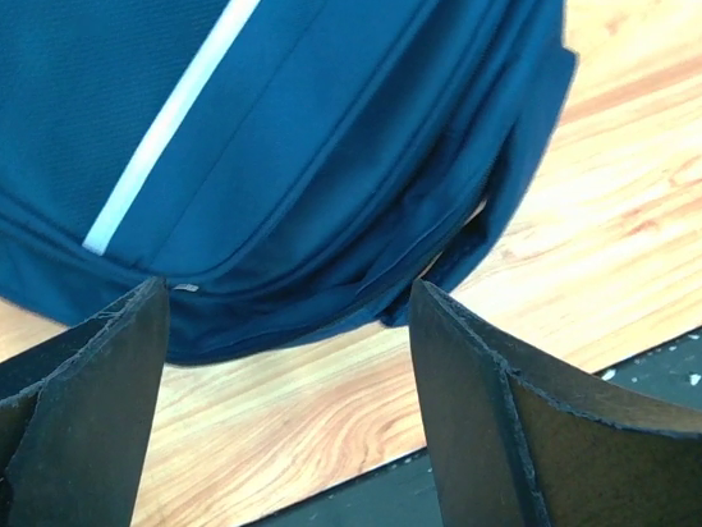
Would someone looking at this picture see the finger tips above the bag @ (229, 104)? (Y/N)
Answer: N.
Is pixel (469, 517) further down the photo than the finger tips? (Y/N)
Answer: Y.
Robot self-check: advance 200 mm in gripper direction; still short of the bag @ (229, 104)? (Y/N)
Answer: N
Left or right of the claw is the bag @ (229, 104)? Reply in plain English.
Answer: To line up with the bag @ (229, 104), the gripper must shift left.
